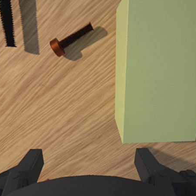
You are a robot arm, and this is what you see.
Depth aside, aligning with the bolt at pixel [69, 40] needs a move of 0.017 m left and 0.075 m up.
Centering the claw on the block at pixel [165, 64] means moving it 0.052 m right and 0.058 m up.
